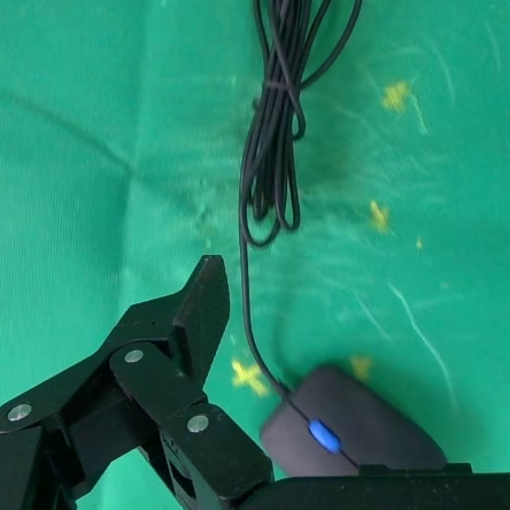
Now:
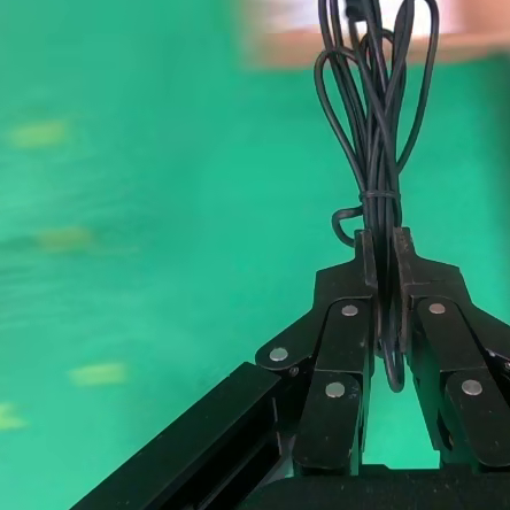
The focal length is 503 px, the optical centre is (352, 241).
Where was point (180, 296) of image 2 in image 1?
[482, 310]
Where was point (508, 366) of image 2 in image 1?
on the gripper
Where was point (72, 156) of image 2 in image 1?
[438, 129]
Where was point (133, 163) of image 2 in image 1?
[489, 153]
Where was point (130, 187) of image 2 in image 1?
[477, 179]
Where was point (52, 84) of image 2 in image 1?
[445, 43]
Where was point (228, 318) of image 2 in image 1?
out of view
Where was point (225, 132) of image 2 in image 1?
out of view
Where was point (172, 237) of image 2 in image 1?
[496, 244]
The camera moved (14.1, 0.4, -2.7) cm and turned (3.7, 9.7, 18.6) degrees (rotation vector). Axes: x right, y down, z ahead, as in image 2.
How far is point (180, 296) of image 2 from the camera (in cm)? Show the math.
Same point in image 1: (482, 310)
Lens distortion: small
With the camera's turn undone = (482, 310) rotated by (-3.7, -9.7, -18.6) degrees = (416, 309)
Shift in x = 416 - 180 = 236 px
Pixels from centre = 416 - 352 = 64 px
Depth = (focal length × move right - pixels from centre × move ahead) / shift = (503 × 14.1 - 64 × (-2.7)) / 236 = (7092.3 - (-172.8)) / 236 = 7265.1 / 236 = 30.8 cm
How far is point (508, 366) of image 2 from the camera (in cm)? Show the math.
Same point in image 1: it moves with the camera, so can't triangulate
Depth ≈ 9.8 cm
